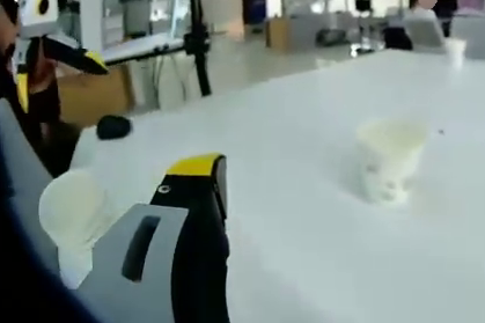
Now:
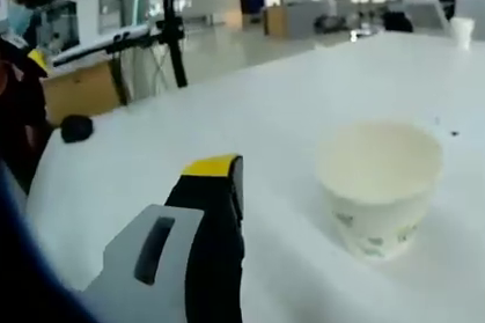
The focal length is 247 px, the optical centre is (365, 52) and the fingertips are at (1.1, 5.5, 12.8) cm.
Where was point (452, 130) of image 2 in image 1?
[449, 137]
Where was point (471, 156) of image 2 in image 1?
[468, 162]
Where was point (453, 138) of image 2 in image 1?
[451, 144]
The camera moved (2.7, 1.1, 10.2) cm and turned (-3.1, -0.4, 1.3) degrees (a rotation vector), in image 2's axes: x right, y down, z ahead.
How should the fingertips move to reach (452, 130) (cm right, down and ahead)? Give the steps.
Same point in image 1: (449, 137)
Lens distortion: too large to triangulate
Depth ≈ 31.4 cm
Right of the camera ≈ 12.0 cm
Down from the camera ≈ 10.8 cm
From the fingertips = (right, down, depth) - fingertips = (12.0, 10.8, 31.4) - (1.1, 5.5, 12.8) = (10.9, 5.3, 18.6) cm
Would the fingertips close on that exact spot? no
